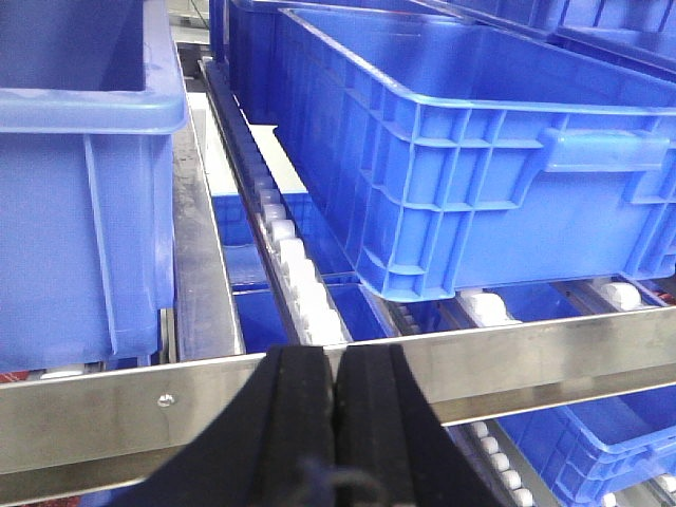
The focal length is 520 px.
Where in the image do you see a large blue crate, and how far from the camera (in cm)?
474,148, 36 cm
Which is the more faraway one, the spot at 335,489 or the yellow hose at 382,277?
I can't spot any yellow hose.
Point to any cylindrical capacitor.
I can't see the cylindrical capacitor here.
